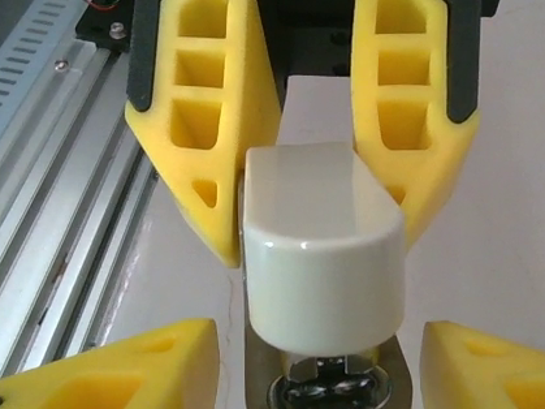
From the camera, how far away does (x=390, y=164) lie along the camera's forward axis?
0.327ft

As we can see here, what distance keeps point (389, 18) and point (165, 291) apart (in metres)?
0.24

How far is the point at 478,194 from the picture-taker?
35.7 centimetres

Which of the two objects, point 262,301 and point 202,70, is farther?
point 202,70

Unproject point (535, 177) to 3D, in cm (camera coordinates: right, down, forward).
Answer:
(19.7, -1.9, 36.7)

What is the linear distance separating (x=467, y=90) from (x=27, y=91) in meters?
0.37

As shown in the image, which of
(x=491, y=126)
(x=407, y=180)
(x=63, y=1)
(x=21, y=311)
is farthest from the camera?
(x=63, y=1)

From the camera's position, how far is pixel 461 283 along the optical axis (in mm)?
323

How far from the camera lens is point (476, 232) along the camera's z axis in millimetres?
341

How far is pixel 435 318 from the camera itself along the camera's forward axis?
0.31 metres

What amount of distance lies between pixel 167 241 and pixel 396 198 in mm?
251

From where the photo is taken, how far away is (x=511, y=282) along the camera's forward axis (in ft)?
1.06

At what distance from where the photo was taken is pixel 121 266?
1.065 ft

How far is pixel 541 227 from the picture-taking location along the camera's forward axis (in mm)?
346

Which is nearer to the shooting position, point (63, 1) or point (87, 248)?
point (87, 248)

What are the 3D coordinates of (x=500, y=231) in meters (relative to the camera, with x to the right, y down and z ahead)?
(0.157, 0.019, 0.343)

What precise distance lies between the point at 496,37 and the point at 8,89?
1.344 ft

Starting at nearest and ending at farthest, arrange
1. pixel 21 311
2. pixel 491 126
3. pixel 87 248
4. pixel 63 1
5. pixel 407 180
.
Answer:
pixel 407 180
pixel 21 311
pixel 87 248
pixel 491 126
pixel 63 1

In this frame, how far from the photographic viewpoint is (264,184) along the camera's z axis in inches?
3.31

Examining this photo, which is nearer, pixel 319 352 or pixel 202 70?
pixel 319 352

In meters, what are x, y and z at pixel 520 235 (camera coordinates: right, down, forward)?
(0.171, 0.021, 0.342)

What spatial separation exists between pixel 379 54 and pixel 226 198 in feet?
0.14

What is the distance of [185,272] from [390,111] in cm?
24.1
